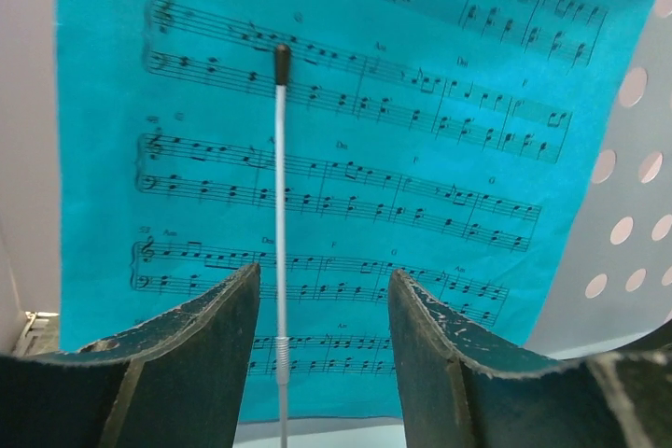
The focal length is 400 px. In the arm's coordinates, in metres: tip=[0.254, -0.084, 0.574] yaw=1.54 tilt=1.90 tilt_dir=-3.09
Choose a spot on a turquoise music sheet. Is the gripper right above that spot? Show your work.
Turquoise music sheet: pixel (395, 196)
Where the gripper would land: (284, 415)
Error right in the image: about 0.027 m
Error up in the image: about 0.040 m
Image right, in the arm's axes = (cos(yaw), sin(yaw)) = (cos(1.54), sin(1.54)) = (0.031, 1.000)
Image up, in the arm's axes = (-sin(yaw), cos(yaw)) = (-1.000, 0.031)
Move = error right * image right + error up * image up = 0.027 * (0.031, 1.000) + 0.040 * (-1.000, 0.031) = (-0.039, 0.028) m
New position = tip + move = (0.254, -0.084) + (-0.039, 0.028) = (0.215, -0.056) m
Length of the move = sqrt((-0.039)^2 + 0.028^2) = 0.048 m
Lined up (within 0.02 m)? 0.048 >= 0.02, so no
